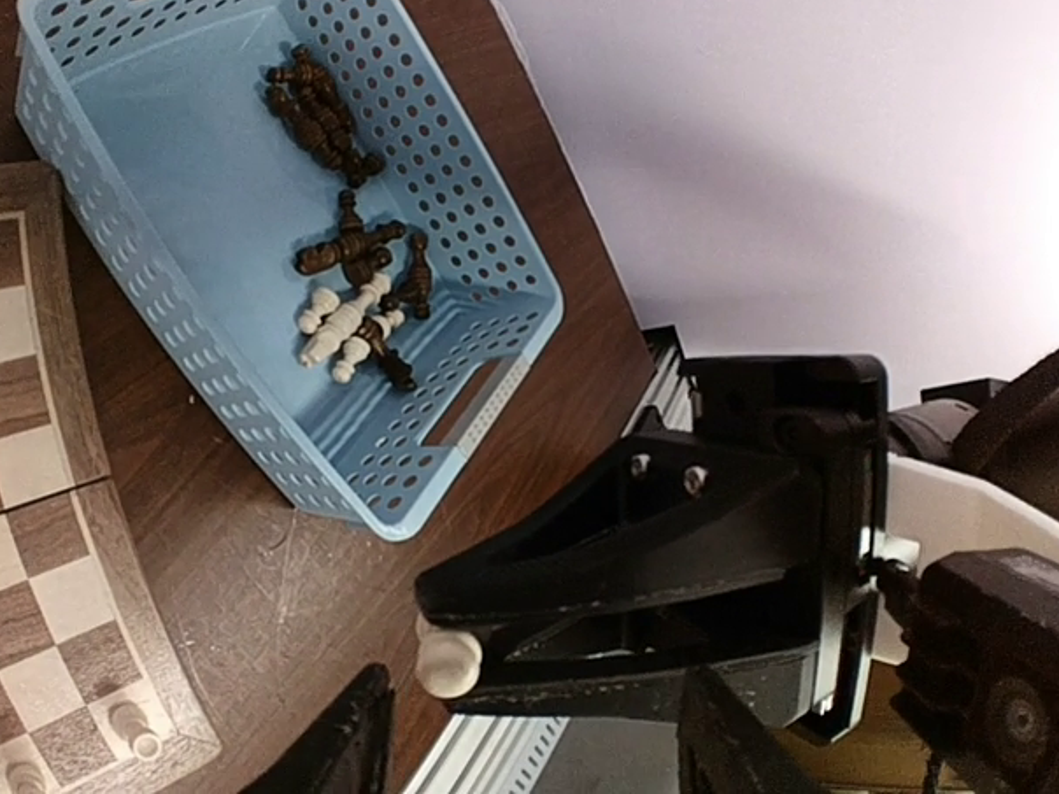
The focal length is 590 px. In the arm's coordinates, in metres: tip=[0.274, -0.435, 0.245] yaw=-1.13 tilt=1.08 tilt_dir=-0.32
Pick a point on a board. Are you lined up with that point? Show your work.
Board: pixel (63, 644)
Where the gripper would land if it went straight down: (484, 685)
Error right in the image ≈ -0.049 m
Error up in the image ≈ -0.029 m, after correcting for the viewing angle (in raw pixels, the point is above the landing spot)
Image right, in the arm's axes = (cos(yaw), sin(yaw)) = (cos(-1.13), sin(-1.13)) = (0.427, -0.904)
Image up, in the arm's axes = (-sin(yaw), cos(yaw)) = (0.904, 0.427)
Move = error right * image right + error up * image up = -0.049 * (0.427, -0.904) + (-0.029) * (0.904, 0.427) = (-0.047, 0.032) m
Goal = tip + move = (0.274, -0.435) + (-0.047, 0.032) = (0.227, -0.403) m
Length of the move = sqrt((-0.047)^2 + 0.032^2) = 0.057 m
Lined up (within 0.02 m)? 0.057 >= 0.02, so no
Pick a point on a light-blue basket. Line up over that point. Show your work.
Light-blue basket: pixel (195, 197)
Where the gripper would land if it went straight down: (484, 685)
Error right in the image ≈ -0.013 m
Error up in the image ≈ 0.197 m
Image right, in the arm's axes = (cos(yaw), sin(yaw)) = (cos(-1.13), sin(-1.13)) = (0.427, -0.904)
Image up, in the arm's axes = (-sin(yaw), cos(yaw)) = (0.904, 0.427)
Move = error right * image right + error up * image up = -0.013 * (0.427, -0.904) + 0.197 * (0.904, 0.427) = (0.173, 0.096) m
Goal = tip + move = (0.274, -0.435) + (0.173, 0.096) = (0.447, -0.339) m
Length of the move = sqrt(0.173^2 + 0.096^2) = 0.198 m
Lined up to begin with (within 0.02 m)? 0.198 >= 0.02, so no
